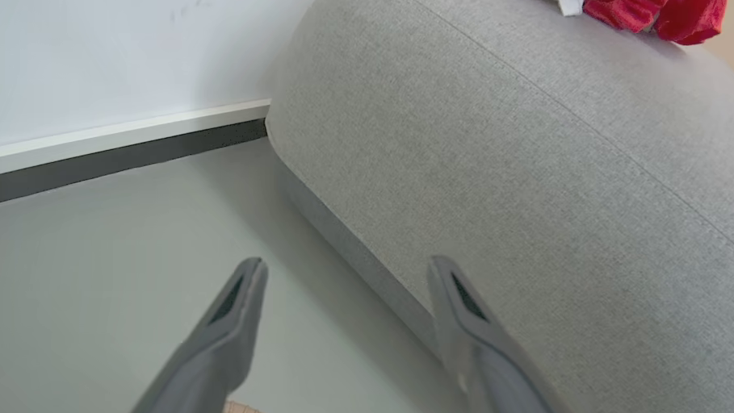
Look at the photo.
**Question:** Compute the norm of the vector from the seat seen at (547, 173) to pixel (338, 114). I need it in millimetres.
**Answer:** approximately 200 millimetres

**Question:** How much more depth does pixel (59, 16) have than pixel (479, 394) (millimetres)?
**Answer:** approximately 270 millimetres

**Question:** What distance separates pixel (660, 189) from pixel (479, 394) (millimetres)?
**Answer:** approximately 289 millimetres

**Question:** Pixel (400, 390) vs pixel (580, 281): is the first one nearer the camera?
**Answer:** nope

**Question:** Nearer to camera: the seat seen at (547, 173), or pixel (46, 246)?
**Answer:** the seat seen at (547, 173)

**Question:** What distance is pixel (338, 114) from the camera at (millimetres)?
**Answer:** approximately 402 millimetres

**Question:** Work out how far pixel (660, 189) is from the camera's viewpoint. I need it in millimetres.
**Answer:** approximately 289 millimetres

**Question:** Say how far pixel (59, 16) is from pixel (46, 246). I need it in millimetres.
**Answer:** approximately 230 millimetres

